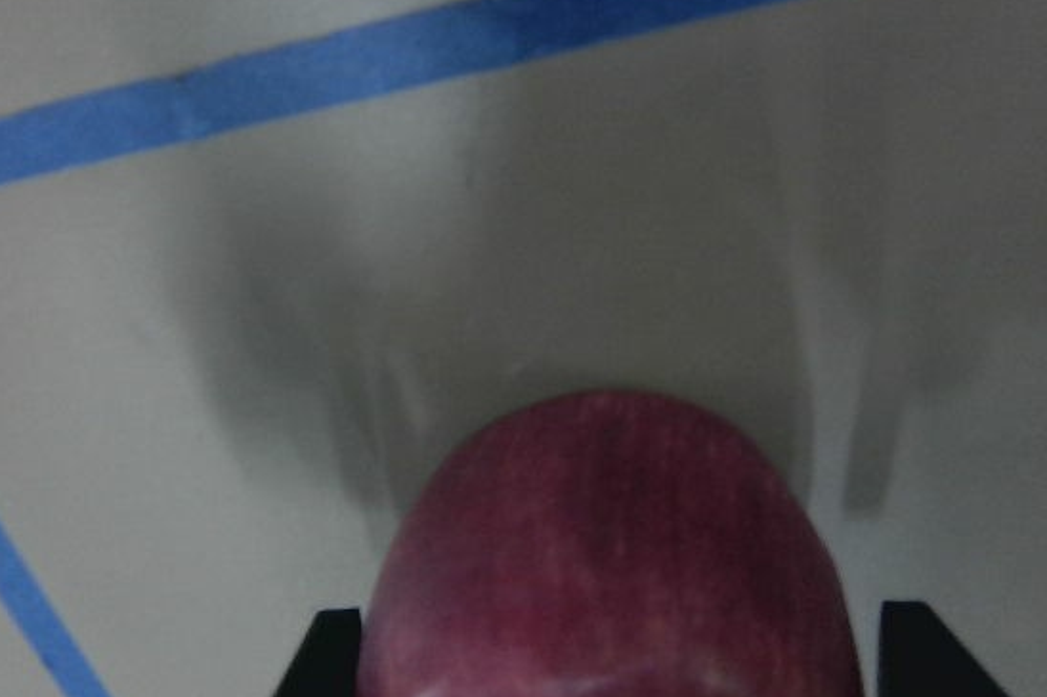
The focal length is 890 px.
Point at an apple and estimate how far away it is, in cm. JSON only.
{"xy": [608, 592], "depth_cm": 11.5}
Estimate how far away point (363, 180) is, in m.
0.130
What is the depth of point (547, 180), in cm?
13.0
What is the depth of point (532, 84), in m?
0.124
